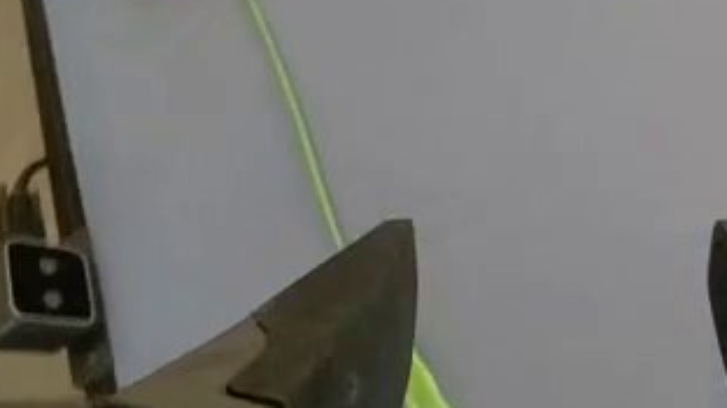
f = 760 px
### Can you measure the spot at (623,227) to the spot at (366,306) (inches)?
9.5 in

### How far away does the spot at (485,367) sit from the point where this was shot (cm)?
31.3 cm

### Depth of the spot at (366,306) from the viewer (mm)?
81 mm

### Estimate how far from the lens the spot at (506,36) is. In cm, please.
34.6 cm

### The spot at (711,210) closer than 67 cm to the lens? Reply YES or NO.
YES

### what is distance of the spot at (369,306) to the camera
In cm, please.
8.1 cm

